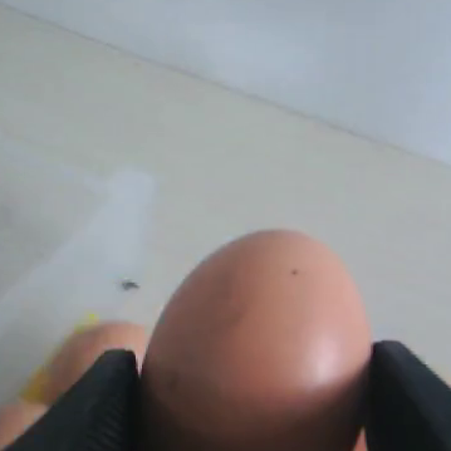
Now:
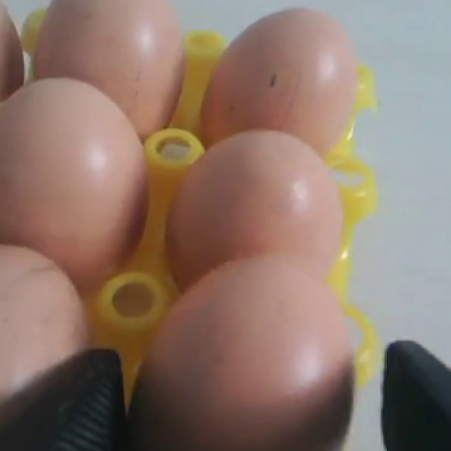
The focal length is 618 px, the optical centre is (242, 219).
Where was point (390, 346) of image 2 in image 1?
on the gripper
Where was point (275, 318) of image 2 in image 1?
moved
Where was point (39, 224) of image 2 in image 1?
out of view
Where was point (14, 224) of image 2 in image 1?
out of view
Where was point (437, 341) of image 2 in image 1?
out of view
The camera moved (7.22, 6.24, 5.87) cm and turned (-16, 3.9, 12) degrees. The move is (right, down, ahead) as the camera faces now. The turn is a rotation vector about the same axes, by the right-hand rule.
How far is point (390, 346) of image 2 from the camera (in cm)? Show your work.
Same point in image 1: it moves with the camera, so can't triangulate
Depth: about 11.6 cm
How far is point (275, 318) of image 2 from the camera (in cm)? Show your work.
Same point in image 1: it moved, so can't triangulate
Depth: about 10.0 cm
